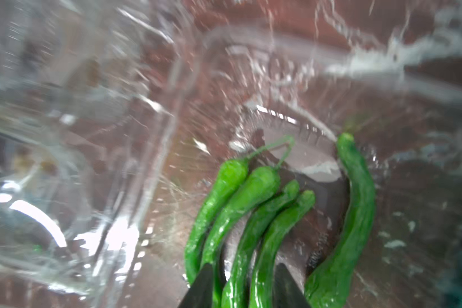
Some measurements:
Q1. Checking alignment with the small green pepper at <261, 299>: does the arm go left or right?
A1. right

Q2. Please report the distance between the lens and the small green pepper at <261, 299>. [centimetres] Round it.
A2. 11

